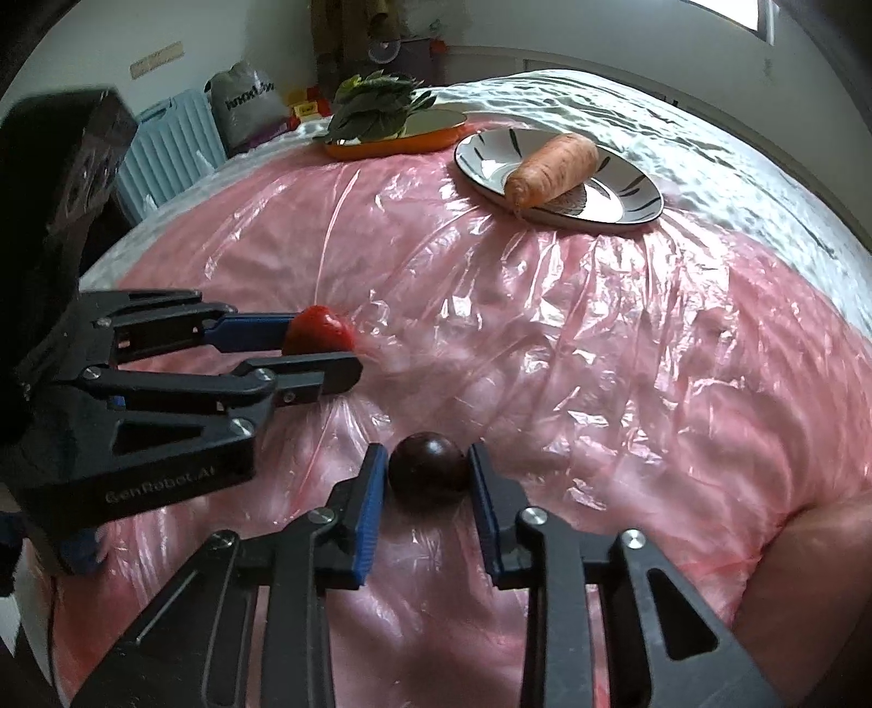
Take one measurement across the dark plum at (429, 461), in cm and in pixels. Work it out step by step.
Physical span ≈ 2.3 cm
Edge pixels: (428, 500), (431, 432)
Span in pixels = sqrt((431 - 428)^2 + (500 - 432)^2) = 68 px
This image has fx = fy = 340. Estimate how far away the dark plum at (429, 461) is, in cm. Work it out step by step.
Depth = focal length * physical span / span in pixels = 340 * 2.3 / 68 = 11.5 cm
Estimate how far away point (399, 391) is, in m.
0.139
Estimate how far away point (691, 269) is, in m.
0.164
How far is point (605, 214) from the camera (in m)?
0.211
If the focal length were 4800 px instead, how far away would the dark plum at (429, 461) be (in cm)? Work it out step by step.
Depth = focal length * physical span / span in pixels = 4800 * 2.3 / 68 = 162.4 cm
